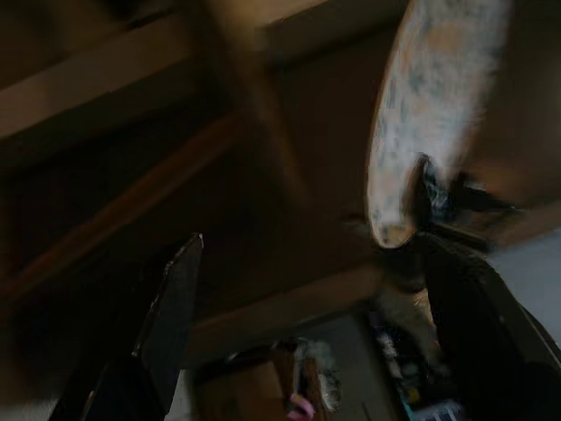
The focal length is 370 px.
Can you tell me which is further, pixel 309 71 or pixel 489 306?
pixel 309 71

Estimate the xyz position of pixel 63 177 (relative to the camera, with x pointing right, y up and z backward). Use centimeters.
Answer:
(-56.2, 8.7, -95.9)

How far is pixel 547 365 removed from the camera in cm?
6.2

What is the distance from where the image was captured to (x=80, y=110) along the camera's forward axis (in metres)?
0.90

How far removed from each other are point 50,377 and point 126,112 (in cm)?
64.9

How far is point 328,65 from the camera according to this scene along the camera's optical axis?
0.92 meters

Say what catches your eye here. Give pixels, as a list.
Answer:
- plate (427, 110)

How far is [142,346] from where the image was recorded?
7.0cm

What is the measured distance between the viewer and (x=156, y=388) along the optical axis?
7.2 centimetres

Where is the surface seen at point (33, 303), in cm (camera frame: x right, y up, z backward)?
(-59.6, -22.5, -89.5)

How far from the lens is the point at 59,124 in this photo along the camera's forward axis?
0.92 meters

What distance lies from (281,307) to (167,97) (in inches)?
22.70

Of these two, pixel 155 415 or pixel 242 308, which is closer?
pixel 155 415

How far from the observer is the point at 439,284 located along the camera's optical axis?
0.312 feet

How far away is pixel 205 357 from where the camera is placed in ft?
2.77

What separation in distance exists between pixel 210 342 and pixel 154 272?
826mm

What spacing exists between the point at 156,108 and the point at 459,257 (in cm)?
94.6
